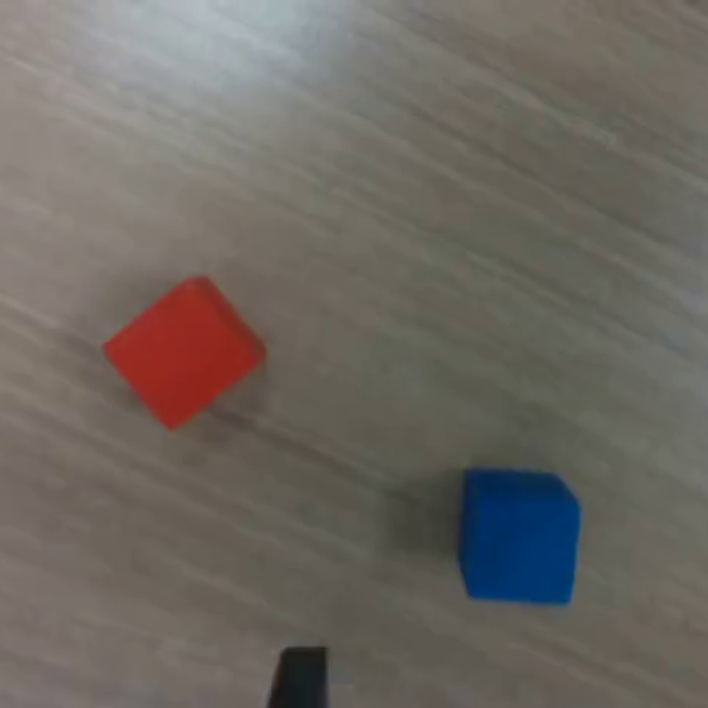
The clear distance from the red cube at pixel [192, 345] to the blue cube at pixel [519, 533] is 59 mm.
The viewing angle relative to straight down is 7 deg.
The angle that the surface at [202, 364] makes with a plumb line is 90 deg.
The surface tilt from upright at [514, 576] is 87 deg.
